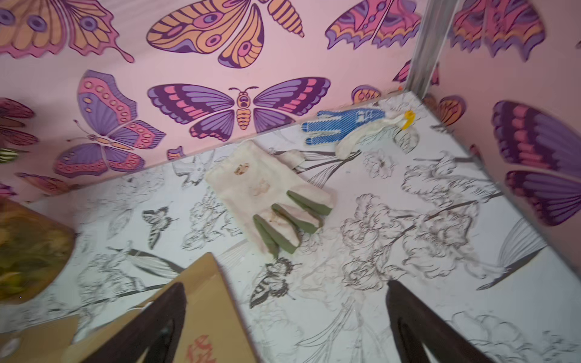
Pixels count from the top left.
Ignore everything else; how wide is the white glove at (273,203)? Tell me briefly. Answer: It's about 13.3 cm across.
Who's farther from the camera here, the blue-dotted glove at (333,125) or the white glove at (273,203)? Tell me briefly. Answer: That would be the blue-dotted glove.
